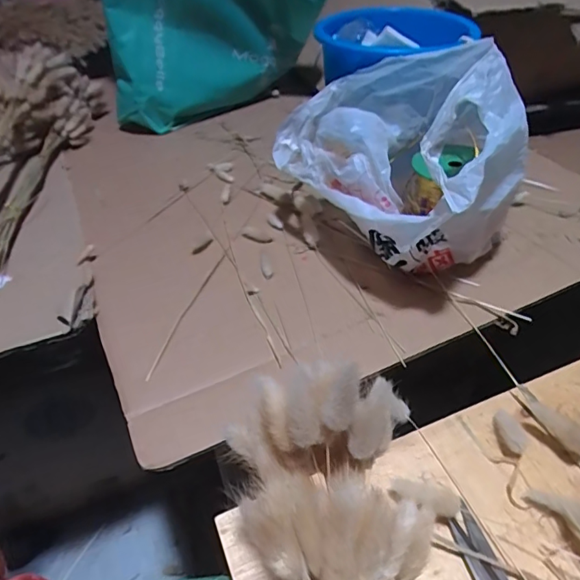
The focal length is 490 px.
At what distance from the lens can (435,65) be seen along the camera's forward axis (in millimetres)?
537

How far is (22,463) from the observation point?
79.2 centimetres

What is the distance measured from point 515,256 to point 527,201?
0.117 metres

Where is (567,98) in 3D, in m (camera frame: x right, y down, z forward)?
(0.597, -0.413, 1.056)

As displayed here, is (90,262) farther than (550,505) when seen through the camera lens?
Yes

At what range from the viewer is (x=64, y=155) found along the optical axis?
78.1 cm

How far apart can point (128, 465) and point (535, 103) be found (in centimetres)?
109.1

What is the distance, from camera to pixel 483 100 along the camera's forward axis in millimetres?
449

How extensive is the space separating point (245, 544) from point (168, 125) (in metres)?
0.716

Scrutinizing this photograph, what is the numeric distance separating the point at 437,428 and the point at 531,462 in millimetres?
80

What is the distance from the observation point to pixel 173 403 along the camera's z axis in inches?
17.66

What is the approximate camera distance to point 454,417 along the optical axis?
1.498 ft

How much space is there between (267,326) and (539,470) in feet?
0.918

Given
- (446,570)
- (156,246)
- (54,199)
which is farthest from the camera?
(54,199)

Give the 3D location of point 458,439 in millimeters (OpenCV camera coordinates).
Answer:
(151, 134, 440)

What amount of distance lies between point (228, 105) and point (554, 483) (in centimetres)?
76.6

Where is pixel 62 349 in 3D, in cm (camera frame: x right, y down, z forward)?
(-31.7, 8.3, 68.2)

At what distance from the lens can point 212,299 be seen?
1.805 ft

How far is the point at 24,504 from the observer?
0.865 meters

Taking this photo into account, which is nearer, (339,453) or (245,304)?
(339,453)

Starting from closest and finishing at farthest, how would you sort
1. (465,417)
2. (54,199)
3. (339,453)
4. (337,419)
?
(337,419), (339,453), (465,417), (54,199)

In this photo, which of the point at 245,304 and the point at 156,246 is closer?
the point at 245,304

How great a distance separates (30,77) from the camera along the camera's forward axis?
791mm
